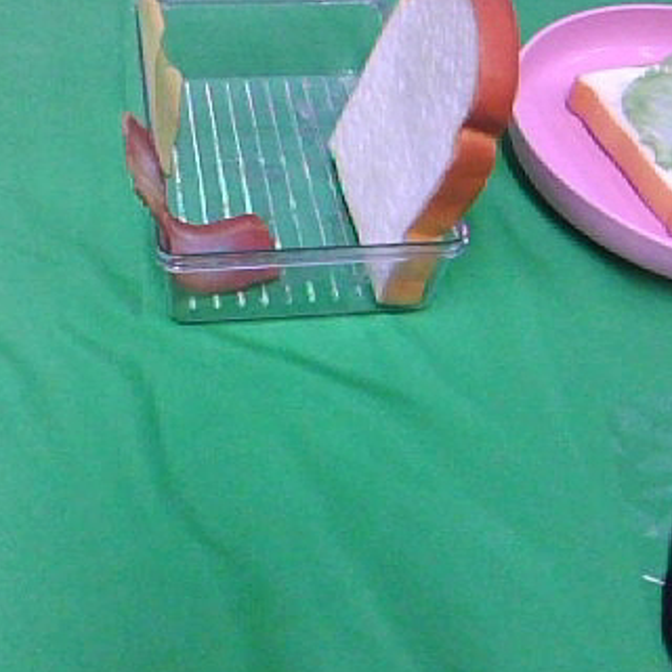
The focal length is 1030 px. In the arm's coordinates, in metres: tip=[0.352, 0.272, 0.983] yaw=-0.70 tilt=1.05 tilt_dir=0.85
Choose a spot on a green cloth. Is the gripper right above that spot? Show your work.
Green cloth: pixel (290, 572)
Spot straight below the gripper: below the image
Error right in the image ≈ 0.033 m
Error up in the image ≈ 0.110 m
Image right, in the arm's axes = (cos(yaw), sin(yaw)) = (cos(-0.70), sin(-0.70)) = (0.765, -0.644)
Image up, in the arm's axes = (-sin(yaw), cos(yaw)) = (0.644, 0.765)
Move = error right × image right + error up × image up = 0.033 × (0.765, -0.644) + 0.110 × (0.644, 0.765) = (0.096, 0.063) m
New position = tip + move = (0.352, 0.272) + (0.096, 0.063) = (0.448, 0.335) m
Distance to move = √(0.096² + 0.063²) = 0.115 m
Lined up (within 0.02 m)? 0.115 ≥ 0.02, so no
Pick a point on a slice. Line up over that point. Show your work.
Slice: pixel (427, 114)
Spot straight below the gripper: below the image
Error right in the image ≈ 0.087 m
Error up in the image ≈ 0.274 m
Image right, in the arm's axes = (cos(yaw), sin(yaw)) = (cos(-0.70), sin(-0.70)) = (0.765, -0.644)
Image up, in the arm's axes = (-sin(yaw), cos(yaw)) = (0.644, 0.765)
Move = error right × image right + error up × image up = 0.087 × (0.765, -0.644) + 0.274 × (0.644, 0.765) = (0.243, 0.154) m
New position = tip + move = (0.352, 0.272) + (0.243, 0.154) = (0.595, 0.426) m
Distance to move = √(0.243² + 0.154²) = 0.288 m
Lined up before the move (within 0.02 m)? 0.288 ≥ 0.02, so no
